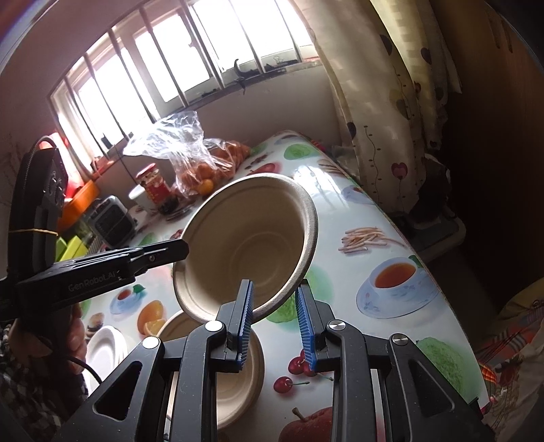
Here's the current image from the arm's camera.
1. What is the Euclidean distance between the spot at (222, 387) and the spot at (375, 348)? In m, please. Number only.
0.182
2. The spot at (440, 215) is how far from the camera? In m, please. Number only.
0.548
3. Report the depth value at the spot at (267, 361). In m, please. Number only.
0.178
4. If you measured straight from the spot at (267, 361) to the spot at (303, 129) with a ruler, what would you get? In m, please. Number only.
0.693
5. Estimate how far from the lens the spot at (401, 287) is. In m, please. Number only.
0.178
